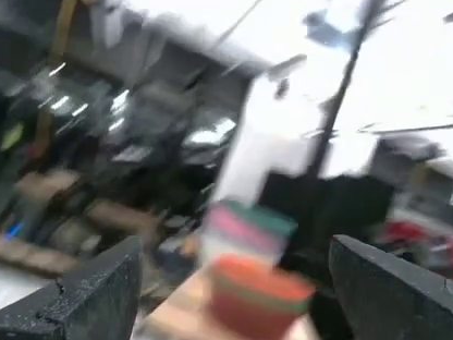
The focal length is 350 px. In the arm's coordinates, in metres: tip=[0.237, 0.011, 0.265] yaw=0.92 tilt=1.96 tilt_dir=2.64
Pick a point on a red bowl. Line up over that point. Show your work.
Red bowl: pixel (257, 300)
Spot straight below the gripper: below the picture
Error right in the picture ≈ 0.066 m
Error up in the picture ≈ 0.274 m
Picture right, in the arm's axes = (cos(yaw), sin(yaw)) = (cos(0.92), sin(0.92)) = (0.606, 0.796)
Picture up, in the arm's axes = (-sin(yaw), cos(yaw)) = (-0.796, 0.606)
Move = error right × picture right + error up × picture up = 0.066 × (0.606, 0.796) + 0.274 × (-0.796, 0.606) = (-0.178, 0.219) m
Goal = tip + move = (0.237, 0.011) + (-0.178, 0.219) = (0.059, 0.230) m
Distance to move = √((-0.178)² + 0.219²) = 0.282 m
Lined up before moving (within 0.02 m)? 0.282 ≥ 0.02, so no
